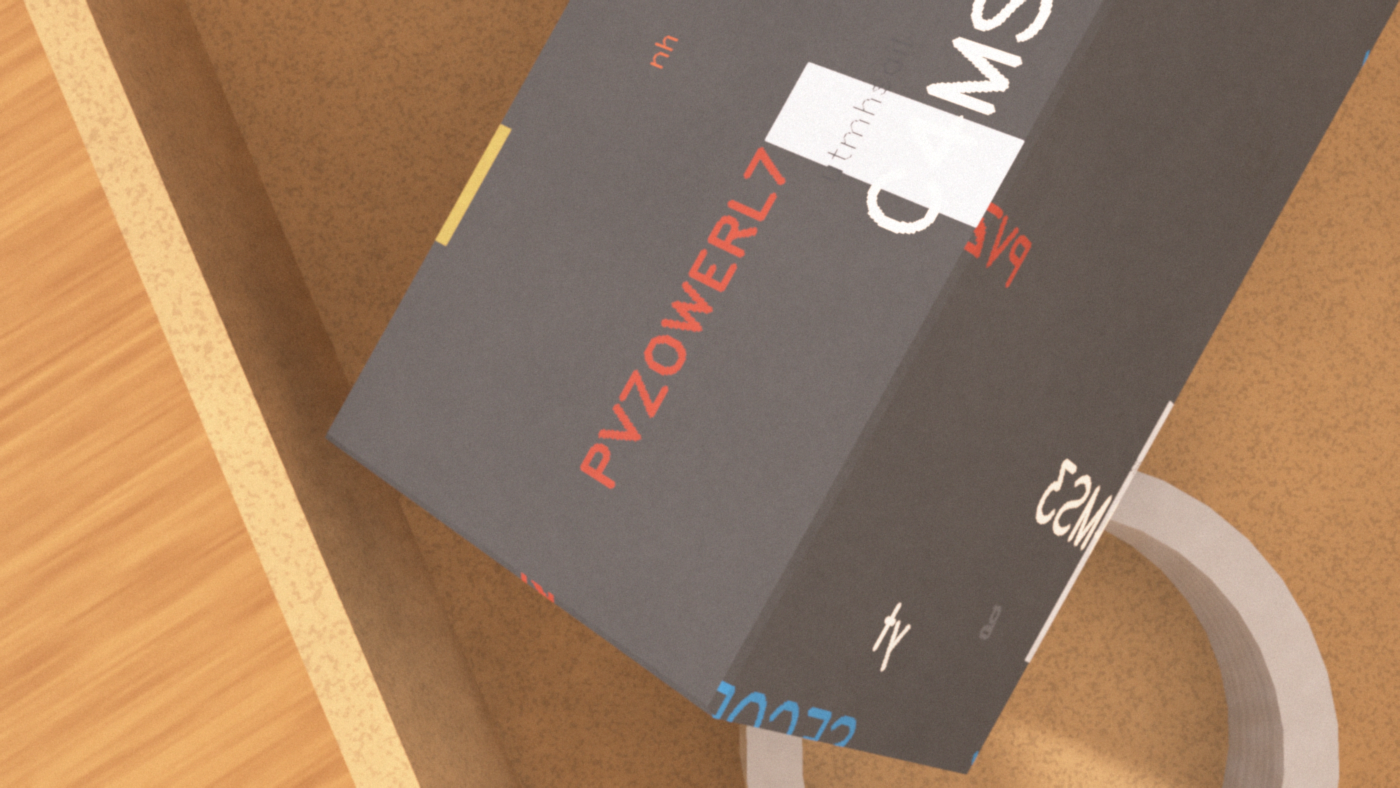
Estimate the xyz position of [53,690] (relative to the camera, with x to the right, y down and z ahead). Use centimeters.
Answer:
(-11.1, 5.1, 26.6)

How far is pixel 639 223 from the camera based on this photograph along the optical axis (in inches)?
7.16

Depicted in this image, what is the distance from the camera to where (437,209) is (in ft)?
0.883

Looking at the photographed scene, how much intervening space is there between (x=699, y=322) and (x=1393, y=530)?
0.517 feet

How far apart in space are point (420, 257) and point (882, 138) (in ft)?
0.399

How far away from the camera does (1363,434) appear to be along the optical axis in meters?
0.270

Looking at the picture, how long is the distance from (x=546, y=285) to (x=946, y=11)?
0.057m

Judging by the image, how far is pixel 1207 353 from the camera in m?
0.270

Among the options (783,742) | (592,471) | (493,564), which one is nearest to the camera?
(592,471)

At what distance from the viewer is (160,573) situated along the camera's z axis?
0.267 m

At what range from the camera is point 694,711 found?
10.42 inches

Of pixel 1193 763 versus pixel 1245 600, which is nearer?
pixel 1245 600

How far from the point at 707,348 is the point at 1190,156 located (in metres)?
0.066

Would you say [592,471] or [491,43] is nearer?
[592,471]

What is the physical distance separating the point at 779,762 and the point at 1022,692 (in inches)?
1.98

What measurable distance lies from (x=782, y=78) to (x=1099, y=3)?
0.037 meters

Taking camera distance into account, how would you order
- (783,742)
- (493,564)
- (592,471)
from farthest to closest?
(493,564), (783,742), (592,471)

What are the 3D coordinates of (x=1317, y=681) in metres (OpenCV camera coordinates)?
(0.097, 0.045, 0.243)

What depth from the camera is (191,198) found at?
8.20 inches

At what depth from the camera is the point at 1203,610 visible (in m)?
0.262

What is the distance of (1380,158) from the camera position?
0.273 m

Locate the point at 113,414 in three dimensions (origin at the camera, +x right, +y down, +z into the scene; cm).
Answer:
(-10.2, 0.4, 26.9)

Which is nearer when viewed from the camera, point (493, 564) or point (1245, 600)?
point (1245, 600)
